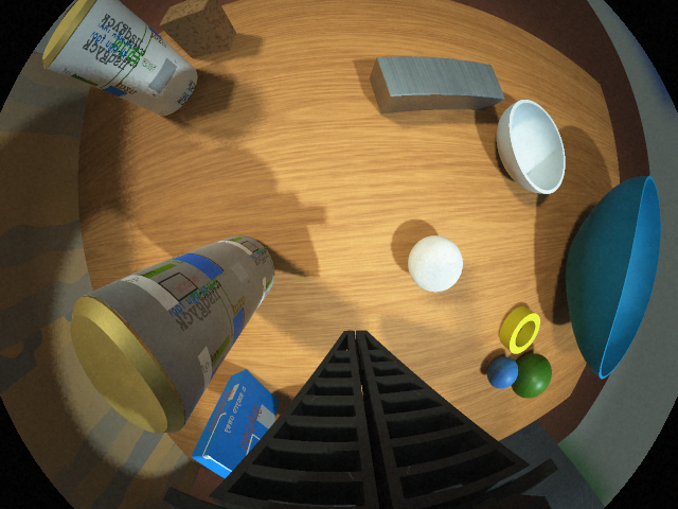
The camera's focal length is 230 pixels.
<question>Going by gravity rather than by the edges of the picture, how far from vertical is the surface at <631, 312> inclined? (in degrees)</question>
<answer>14 degrees</answer>
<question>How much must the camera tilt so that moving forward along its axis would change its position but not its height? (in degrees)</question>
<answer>78 degrees</answer>
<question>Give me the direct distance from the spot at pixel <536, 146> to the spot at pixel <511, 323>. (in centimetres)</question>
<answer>18.0 cm</answer>
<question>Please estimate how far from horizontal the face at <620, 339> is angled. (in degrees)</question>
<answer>78 degrees</answer>
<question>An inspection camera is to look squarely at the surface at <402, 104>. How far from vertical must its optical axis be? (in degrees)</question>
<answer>90 degrees</answer>
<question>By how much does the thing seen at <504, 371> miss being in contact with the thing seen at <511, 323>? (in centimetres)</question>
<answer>0.7 cm</answer>
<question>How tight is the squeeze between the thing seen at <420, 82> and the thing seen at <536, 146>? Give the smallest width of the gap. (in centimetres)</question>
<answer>0.8 cm</answer>
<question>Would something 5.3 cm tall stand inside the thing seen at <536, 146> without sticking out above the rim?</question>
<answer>no</answer>
